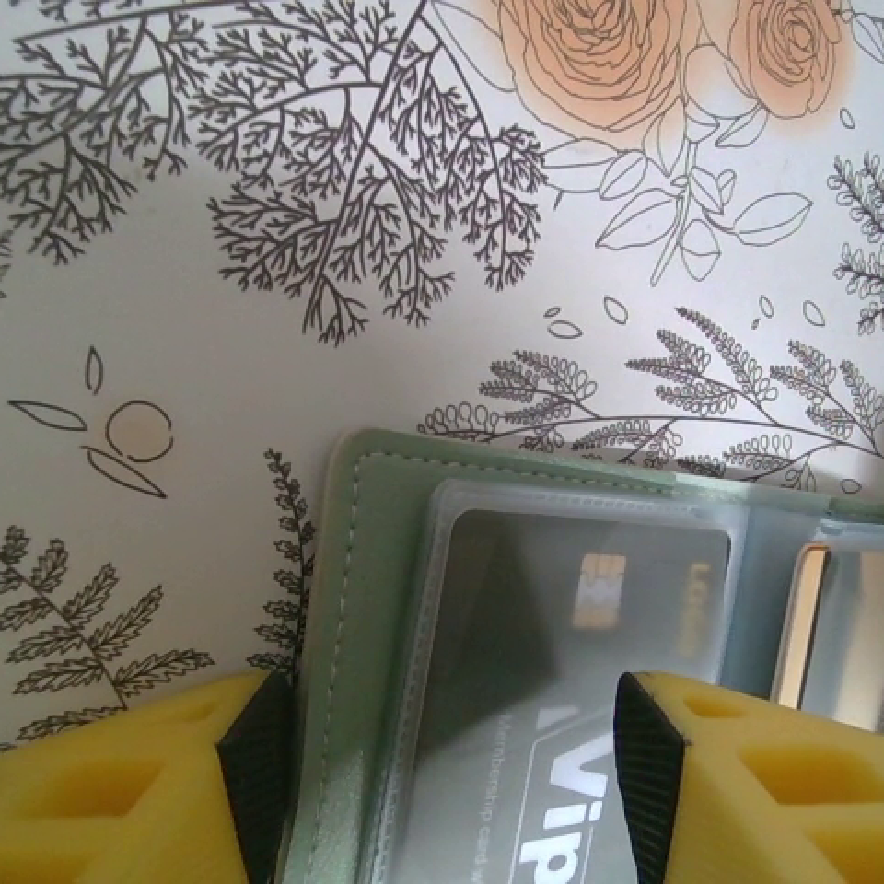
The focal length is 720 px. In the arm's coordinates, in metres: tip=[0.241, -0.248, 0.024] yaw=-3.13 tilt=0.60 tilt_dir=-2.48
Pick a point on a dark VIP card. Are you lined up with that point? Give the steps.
Dark VIP card: pixel (557, 603)
Spot straight below the gripper: (440, 695)
Error right in the image ≈ 0.018 m
Error up in the image ≈ 0.011 m
Image right, in the arm's axes = (cos(yaw), sin(yaw)) = (cos(-3.13), sin(-3.13)) = (-1.000, -0.012)
Image up, in the arm's axes = (-sin(yaw), cos(yaw)) = (0.012, -1.000)
Move = error right · image right + error up · image up = 0.018 · (-1.000, -0.012) + 0.011 · (0.012, -1.000) = (-0.018, -0.011) m
Target = tip + move = (0.241, -0.248) + (-0.018, -0.011) = (0.223, -0.259) m
Length of the move = √((-0.018)² + (-0.011)²) = 0.021 m
Lined up (within 0.02 m)? 0.021 ≥ 0.02, so no
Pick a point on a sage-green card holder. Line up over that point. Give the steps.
Sage-green card holder: pixel (385, 477)
Spot straight below the gripper: (440, 695)
Error right in the image ≈ -0.006 m
Error up in the image ≈ 0.030 m
Image right, in the arm's axes = (cos(yaw), sin(yaw)) = (cos(-3.13), sin(-3.13)) = (-1.000, -0.012)
Image up, in the arm's axes = (-sin(yaw), cos(yaw)) = (0.012, -1.000)
Move = error right · image right + error up · image up = -0.006 · (-1.000, -0.012) + 0.030 · (0.012, -1.000) = (0.006, -0.030) m
Target = tip + move = (0.241, -0.248) + (0.006, -0.030) = (0.247, -0.278) m
Length of the move = √(0.006² + (-0.030)²) = 0.031 m
Lined up to begin with (within 0.02 m)? 0.031 ≥ 0.02, so no
